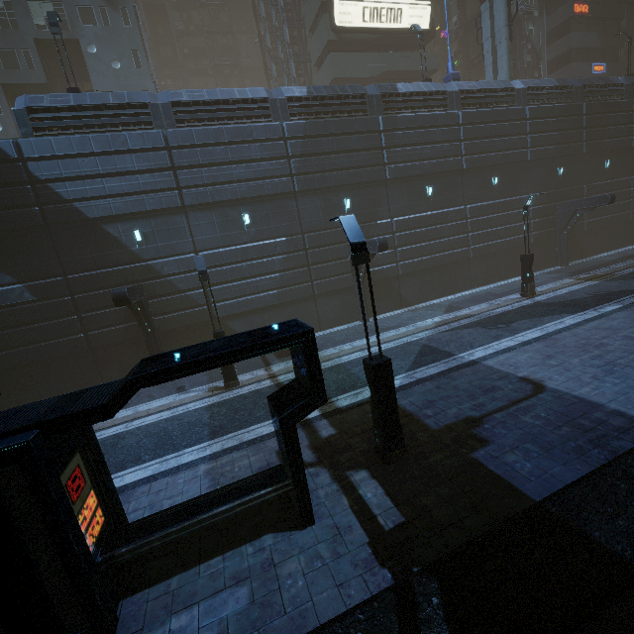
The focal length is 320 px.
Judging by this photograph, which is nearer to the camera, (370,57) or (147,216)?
(147,216)

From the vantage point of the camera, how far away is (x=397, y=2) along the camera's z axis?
29.1m

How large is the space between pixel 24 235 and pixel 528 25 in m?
50.3

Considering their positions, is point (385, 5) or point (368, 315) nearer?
point (368, 315)

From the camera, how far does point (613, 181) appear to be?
26.5 metres

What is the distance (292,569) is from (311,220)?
16.6 metres

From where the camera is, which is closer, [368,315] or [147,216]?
[147,216]

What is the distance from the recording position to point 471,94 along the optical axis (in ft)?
69.9

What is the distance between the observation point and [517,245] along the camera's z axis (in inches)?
944

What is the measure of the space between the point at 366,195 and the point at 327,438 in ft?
51.0

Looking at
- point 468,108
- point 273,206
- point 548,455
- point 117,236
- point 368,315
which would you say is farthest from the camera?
point 468,108

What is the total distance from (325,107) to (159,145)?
9.33 metres

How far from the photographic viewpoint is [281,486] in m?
5.89

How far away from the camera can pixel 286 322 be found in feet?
20.7

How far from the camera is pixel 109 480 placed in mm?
5957

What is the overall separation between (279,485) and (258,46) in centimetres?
6406

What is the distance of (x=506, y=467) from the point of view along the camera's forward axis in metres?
6.60

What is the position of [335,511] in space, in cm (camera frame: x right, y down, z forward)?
(36, 387, 630)

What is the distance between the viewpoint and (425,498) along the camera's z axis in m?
6.21

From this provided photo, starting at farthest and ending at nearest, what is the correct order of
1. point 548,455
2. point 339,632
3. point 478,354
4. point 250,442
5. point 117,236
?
point 117,236 → point 478,354 → point 250,442 → point 548,455 → point 339,632

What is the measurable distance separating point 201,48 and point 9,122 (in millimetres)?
36603

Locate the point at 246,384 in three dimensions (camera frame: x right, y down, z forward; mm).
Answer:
(-3034, 2907, 13578)

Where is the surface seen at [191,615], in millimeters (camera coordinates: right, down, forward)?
(-1940, 4623, 4906)
